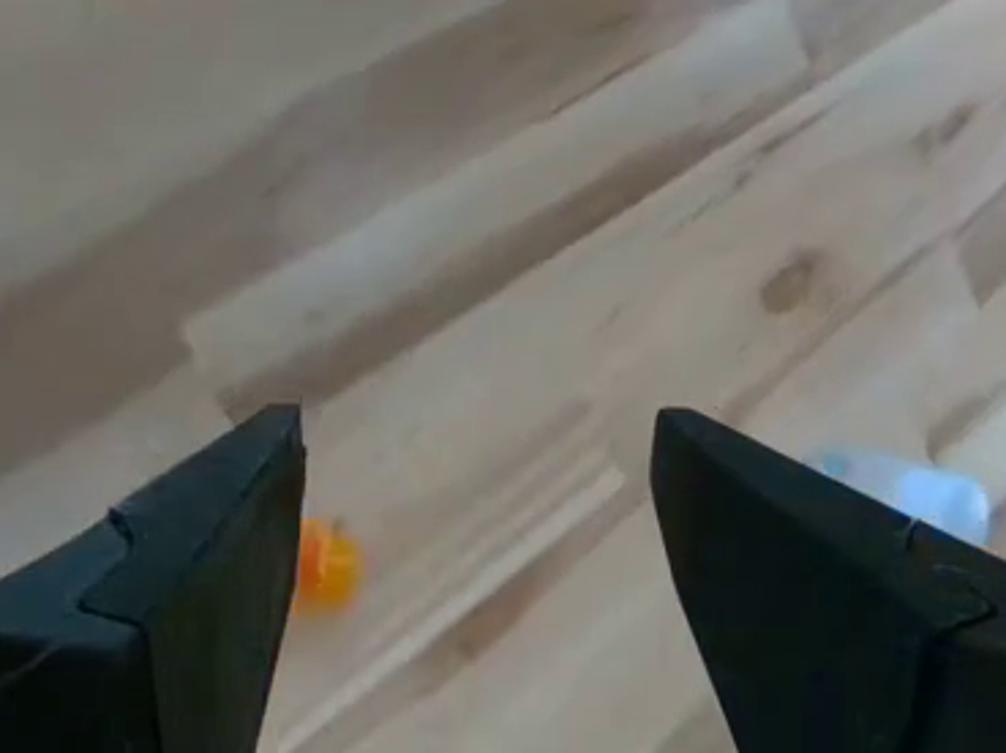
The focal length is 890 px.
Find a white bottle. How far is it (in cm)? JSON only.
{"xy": [933, 495], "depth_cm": 31.6}
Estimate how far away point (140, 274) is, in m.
0.26
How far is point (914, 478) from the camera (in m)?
0.32
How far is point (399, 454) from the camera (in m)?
0.29
